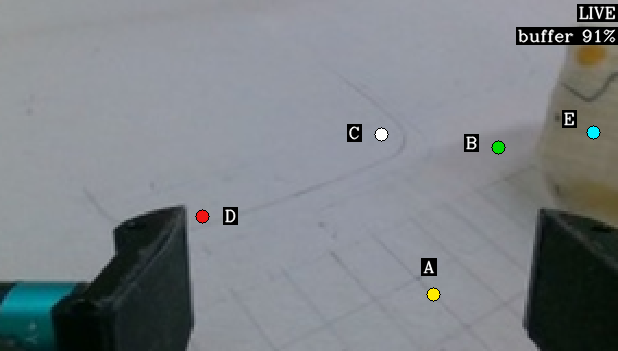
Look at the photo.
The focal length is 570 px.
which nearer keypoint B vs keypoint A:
keypoint A
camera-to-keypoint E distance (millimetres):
214
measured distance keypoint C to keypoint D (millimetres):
98
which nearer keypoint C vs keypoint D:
keypoint D
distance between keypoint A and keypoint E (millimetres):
89
